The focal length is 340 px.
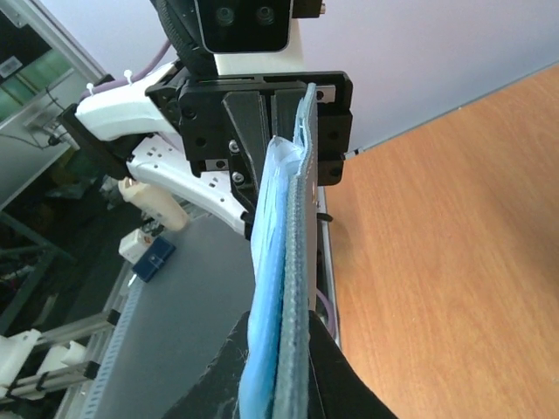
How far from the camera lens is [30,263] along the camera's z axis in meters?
3.330

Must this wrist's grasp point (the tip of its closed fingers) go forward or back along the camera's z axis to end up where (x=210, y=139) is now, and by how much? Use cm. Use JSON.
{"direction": "forward", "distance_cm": 9.7}

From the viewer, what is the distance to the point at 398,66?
646 millimetres

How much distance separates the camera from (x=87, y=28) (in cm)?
61.2

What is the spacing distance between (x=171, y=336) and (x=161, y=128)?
0.412 m

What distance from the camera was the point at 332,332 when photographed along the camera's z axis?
45.2 cm

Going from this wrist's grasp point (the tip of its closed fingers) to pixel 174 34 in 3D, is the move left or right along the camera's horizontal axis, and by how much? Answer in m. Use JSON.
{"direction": "left", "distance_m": 0.077}

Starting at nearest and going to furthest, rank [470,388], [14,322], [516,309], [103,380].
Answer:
[470,388], [516,309], [103,380], [14,322]

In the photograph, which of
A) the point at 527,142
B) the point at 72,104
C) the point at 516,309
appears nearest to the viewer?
the point at 516,309

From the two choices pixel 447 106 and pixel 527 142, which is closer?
pixel 527 142

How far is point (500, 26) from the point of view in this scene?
59.1cm

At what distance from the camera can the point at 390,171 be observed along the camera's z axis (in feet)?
1.974

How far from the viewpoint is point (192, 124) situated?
186 mm

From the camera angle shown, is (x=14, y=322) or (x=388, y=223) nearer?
(x=388, y=223)

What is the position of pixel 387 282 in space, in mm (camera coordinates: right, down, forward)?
(149, 102, 464)

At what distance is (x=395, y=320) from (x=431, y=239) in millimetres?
126

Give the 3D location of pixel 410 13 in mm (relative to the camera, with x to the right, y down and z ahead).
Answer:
(228, -332, 583)

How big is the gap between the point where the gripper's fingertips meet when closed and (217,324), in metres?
0.526

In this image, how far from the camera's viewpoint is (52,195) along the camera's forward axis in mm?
4407

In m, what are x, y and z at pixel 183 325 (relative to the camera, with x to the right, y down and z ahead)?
(-0.170, 0.216, 0.626)

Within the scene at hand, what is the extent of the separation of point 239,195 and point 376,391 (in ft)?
1.027

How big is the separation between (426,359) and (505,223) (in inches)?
7.84

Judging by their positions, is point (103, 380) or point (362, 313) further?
point (103, 380)

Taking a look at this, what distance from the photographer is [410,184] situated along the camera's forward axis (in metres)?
0.558

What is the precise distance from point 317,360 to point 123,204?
4.005 metres

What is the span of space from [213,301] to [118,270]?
245.1 centimetres

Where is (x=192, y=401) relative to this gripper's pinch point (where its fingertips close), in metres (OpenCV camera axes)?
(-0.014, -0.004, -0.043)
